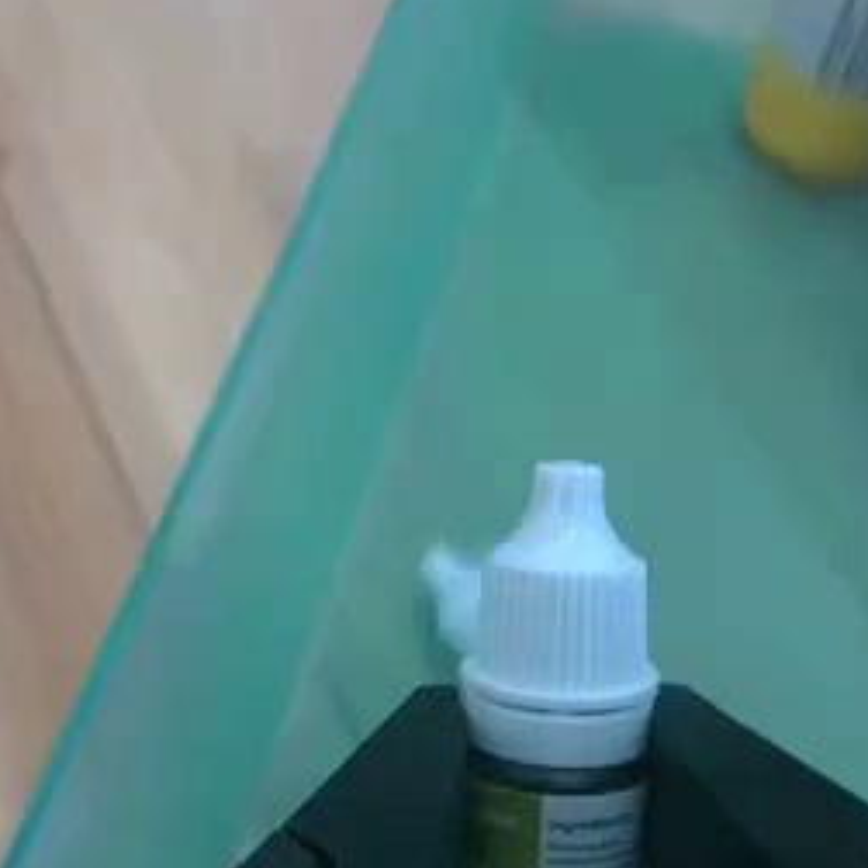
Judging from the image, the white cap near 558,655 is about 22 mm long.
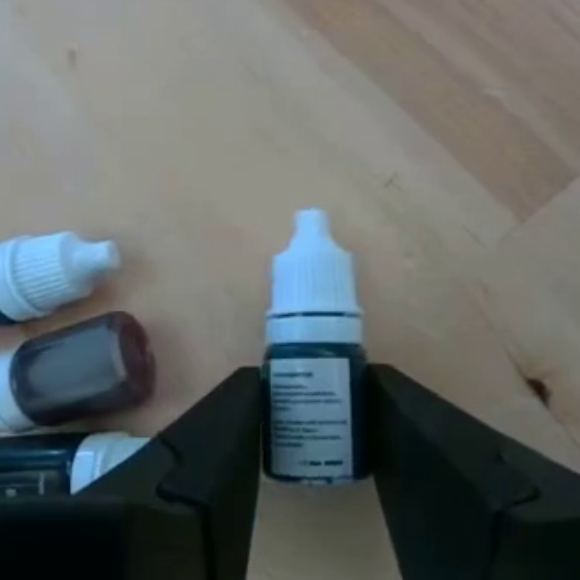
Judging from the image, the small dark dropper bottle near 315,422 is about 49 mm long.
